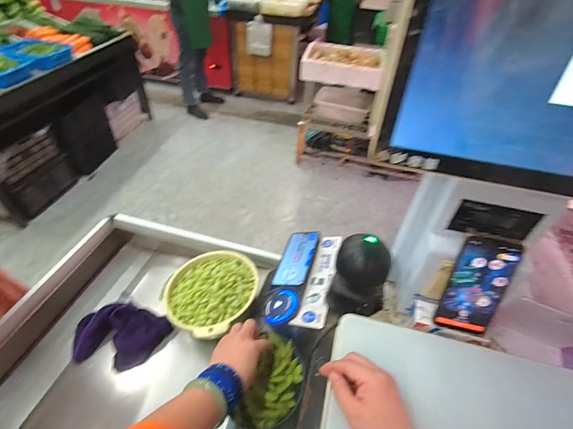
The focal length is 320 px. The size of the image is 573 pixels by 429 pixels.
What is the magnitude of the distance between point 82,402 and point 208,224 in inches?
62.31

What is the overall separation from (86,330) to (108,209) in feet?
5.078

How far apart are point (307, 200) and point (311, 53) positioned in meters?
1.052

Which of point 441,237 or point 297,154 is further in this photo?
point 297,154

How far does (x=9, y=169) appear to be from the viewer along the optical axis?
1808 millimetres

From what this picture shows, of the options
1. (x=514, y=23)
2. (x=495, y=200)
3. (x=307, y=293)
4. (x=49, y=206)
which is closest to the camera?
(x=514, y=23)

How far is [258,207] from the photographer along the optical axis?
222.7 centimetres

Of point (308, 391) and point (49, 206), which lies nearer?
point (308, 391)

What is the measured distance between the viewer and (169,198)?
2281 millimetres

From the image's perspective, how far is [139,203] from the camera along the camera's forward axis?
2157mm

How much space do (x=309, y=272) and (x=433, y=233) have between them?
0.282 meters

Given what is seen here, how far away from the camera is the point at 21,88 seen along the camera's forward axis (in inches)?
72.20

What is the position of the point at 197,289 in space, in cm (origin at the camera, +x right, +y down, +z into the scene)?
(-18.8, 15.9, 67.2)

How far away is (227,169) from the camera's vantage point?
259.5 centimetres

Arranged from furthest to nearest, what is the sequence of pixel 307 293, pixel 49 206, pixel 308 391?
pixel 49 206 > pixel 307 293 > pixel 308 391

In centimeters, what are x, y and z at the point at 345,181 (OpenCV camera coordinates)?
(46.9, -26.3, 253.3)

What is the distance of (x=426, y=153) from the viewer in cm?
36.5

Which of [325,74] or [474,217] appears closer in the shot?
[474,217]

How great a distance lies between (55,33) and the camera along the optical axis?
81.05 inches

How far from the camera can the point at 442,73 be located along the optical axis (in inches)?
12.75

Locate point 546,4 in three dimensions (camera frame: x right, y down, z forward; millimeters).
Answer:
(225, -182, 276)

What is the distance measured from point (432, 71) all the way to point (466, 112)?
58 mm

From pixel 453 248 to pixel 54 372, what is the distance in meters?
0.859
